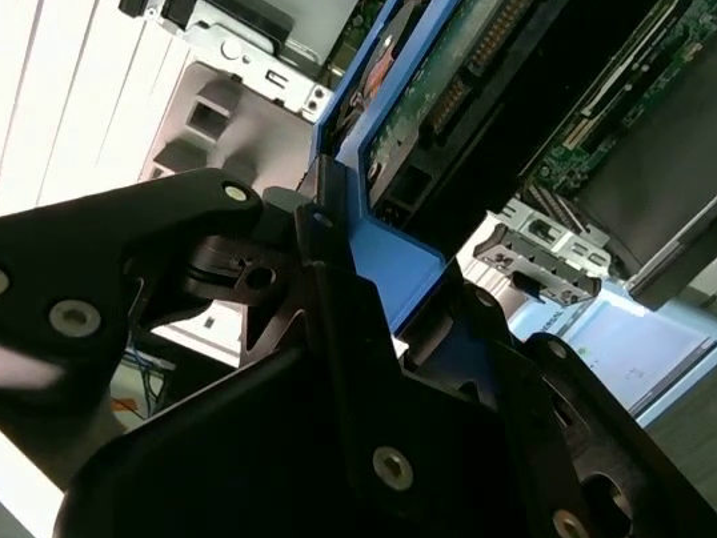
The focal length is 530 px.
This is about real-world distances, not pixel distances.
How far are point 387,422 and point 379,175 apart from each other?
0.269 feet

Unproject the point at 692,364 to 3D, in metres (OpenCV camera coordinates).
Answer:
(0.351, 0.100, 0.573)

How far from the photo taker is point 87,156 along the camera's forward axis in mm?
463

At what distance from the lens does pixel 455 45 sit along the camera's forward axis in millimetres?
125

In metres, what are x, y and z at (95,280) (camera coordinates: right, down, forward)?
(-0.037, 0.002, 0.073)

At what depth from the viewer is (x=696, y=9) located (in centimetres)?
39.1

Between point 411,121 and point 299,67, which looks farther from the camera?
point 299,67

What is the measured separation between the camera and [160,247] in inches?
3.48

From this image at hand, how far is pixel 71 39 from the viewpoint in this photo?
40.8 centimetres

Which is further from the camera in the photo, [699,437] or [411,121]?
[699,437]

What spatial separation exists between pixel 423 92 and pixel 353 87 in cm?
9.5

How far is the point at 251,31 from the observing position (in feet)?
0.831

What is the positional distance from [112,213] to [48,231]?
0.037 ft

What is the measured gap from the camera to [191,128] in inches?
15.92

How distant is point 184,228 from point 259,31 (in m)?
0.197

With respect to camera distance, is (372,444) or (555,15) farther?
(555,15)

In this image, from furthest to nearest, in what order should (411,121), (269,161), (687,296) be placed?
(687,296) → (269,161) → (411,121)

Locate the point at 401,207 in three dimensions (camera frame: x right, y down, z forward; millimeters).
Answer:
(11, -15, 131)

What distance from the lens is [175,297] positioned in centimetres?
10.1

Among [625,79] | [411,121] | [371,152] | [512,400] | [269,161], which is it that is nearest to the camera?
[512,400]

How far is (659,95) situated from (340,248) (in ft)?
1.381

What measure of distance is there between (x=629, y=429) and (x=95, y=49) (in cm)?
45.9

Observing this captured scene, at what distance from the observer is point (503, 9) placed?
0.111 metres
